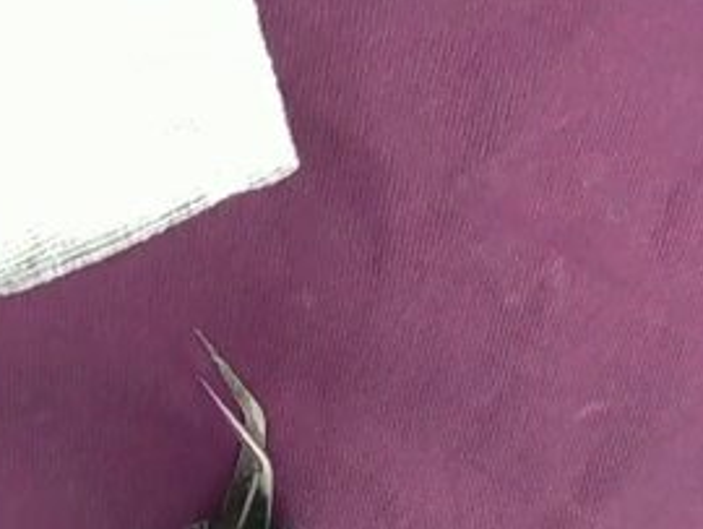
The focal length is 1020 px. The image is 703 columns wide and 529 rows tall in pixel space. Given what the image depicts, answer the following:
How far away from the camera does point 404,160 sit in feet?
0.427

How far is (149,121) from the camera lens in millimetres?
117

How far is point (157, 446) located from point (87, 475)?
0.035ft

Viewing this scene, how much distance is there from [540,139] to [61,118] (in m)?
0.060

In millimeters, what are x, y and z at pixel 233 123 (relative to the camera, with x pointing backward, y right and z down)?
(-119, -14, -16)

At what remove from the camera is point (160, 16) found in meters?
0.113

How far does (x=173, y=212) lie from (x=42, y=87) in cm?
2.0

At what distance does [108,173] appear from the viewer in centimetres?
11.8

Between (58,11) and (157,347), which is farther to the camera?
(157,347)

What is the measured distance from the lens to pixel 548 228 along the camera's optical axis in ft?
0.454

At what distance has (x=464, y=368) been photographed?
0.144 meters

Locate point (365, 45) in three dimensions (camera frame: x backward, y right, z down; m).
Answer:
(-0.124, 0.002, -0.026)

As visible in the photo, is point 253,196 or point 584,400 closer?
point 253,196

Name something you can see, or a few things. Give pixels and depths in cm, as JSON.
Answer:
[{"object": "thin metal instrument", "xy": [256, 467], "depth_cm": 14.1}]

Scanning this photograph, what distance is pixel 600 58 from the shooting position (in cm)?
13.1

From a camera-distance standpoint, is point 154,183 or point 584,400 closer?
point 154,183

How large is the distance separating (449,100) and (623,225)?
0.031 metres

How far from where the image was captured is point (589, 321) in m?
0.145
